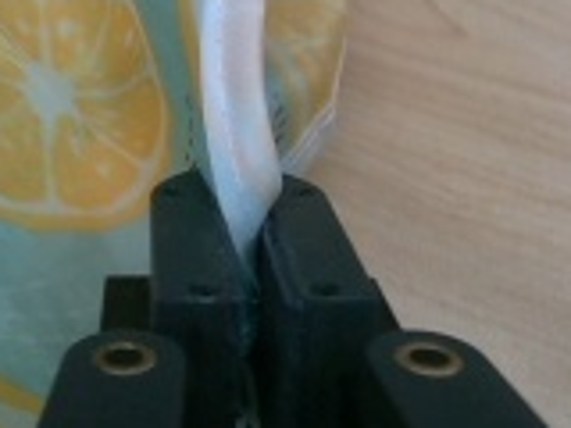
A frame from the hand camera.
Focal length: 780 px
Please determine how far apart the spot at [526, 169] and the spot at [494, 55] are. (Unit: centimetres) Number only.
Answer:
2.5
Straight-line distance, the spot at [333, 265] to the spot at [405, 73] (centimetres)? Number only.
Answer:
7.2
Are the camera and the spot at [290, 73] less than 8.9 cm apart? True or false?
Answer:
false
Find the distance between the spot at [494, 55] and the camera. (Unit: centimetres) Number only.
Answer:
15.2
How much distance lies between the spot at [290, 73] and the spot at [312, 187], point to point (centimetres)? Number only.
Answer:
2.5
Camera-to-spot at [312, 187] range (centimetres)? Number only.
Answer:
10.5
